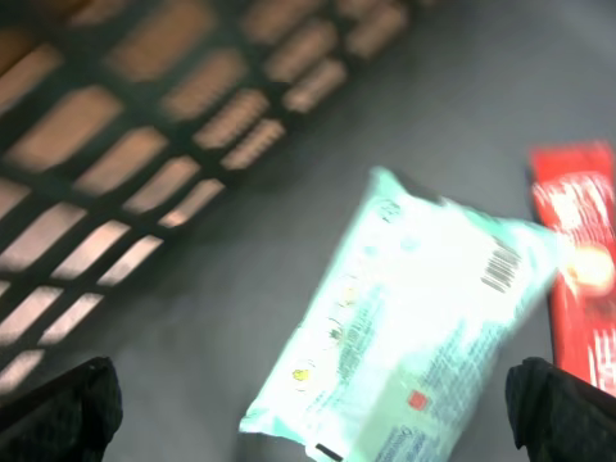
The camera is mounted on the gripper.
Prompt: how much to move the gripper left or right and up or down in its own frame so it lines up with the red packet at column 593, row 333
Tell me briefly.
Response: Go 10.8 centimeters right and 3.4 centimeters down.

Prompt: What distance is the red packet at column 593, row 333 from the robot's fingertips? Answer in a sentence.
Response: The distance from the fingertips to the red packet at column 593, row 333 is 12.7 centimeters.

